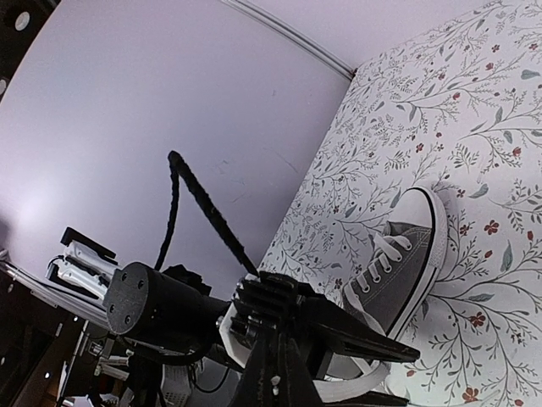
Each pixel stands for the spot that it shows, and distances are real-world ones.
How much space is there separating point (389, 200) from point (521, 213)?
220mm

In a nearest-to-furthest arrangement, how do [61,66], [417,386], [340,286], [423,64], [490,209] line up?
[417,386], [490,209], [340,286], [423,64], [61,66]

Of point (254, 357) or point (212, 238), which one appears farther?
point (212, 238)

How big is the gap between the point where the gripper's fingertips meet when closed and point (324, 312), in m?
0.10

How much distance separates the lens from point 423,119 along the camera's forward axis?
0.42 m

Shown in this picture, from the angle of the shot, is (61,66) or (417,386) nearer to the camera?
(417,386)

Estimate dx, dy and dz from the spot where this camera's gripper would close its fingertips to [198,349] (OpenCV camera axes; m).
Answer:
(-0.062, 0.069, 0.118)

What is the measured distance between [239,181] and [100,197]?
1.293ft

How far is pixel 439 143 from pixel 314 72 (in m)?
0.57

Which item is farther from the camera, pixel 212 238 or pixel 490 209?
pixel 212 238

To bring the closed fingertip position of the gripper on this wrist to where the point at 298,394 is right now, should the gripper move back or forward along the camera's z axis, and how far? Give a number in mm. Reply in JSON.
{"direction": "back", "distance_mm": 33}

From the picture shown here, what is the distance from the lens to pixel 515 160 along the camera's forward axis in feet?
0.78

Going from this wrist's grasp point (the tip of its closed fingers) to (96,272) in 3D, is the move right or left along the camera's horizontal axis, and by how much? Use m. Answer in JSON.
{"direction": "left", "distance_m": 0.238}

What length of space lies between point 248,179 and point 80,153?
0.48m

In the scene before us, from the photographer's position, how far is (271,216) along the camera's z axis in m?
0.84

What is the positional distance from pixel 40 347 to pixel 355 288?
17.066ft

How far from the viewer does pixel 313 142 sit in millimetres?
851

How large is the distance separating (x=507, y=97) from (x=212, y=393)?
2.752 ft

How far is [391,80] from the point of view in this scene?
1.871ft

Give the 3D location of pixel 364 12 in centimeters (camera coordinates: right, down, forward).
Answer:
(22.1, -45.3, 56.5)

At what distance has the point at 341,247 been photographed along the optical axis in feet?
1.57

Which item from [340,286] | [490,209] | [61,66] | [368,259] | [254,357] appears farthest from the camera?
[61,66]

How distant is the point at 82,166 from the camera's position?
66.6cm

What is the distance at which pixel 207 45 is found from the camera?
725mm

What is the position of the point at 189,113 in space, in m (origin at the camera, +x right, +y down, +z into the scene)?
(-0.225, -0.240, 0.737)

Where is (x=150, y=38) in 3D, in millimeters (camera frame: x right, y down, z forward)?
(-343, -459, 675)

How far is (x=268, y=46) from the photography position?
0.78 meters
